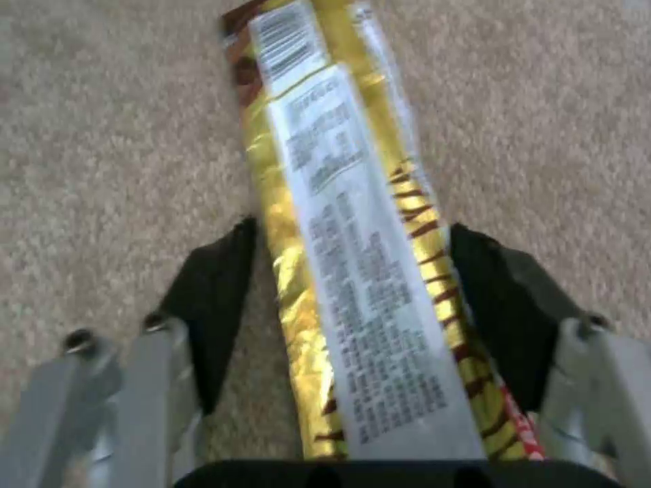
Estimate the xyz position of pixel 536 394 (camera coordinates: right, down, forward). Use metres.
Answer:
(0.058, 0.031, 0.090)

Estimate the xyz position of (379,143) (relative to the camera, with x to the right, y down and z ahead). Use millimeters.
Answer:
(21, -30, 132)

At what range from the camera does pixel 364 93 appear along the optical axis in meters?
0.140

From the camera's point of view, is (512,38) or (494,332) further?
(512,38)

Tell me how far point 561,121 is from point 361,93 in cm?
9.8

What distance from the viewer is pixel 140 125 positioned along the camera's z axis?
14.7cm

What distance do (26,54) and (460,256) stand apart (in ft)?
0.660

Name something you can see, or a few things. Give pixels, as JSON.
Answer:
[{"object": "wrapper", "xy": [354, 271]}]

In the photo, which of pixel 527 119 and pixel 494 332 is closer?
pixel 494 332

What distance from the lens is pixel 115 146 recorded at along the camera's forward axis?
5.63 inches

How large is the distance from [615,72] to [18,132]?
0.275 m

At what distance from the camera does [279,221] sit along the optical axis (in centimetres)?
12.9

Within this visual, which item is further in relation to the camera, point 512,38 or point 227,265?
point 512,38

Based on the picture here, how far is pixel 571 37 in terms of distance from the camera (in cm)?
16.7

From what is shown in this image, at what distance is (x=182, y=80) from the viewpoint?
154 mm

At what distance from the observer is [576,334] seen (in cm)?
8.1

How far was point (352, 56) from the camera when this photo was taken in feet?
0.482

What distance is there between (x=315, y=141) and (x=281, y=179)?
18 mm
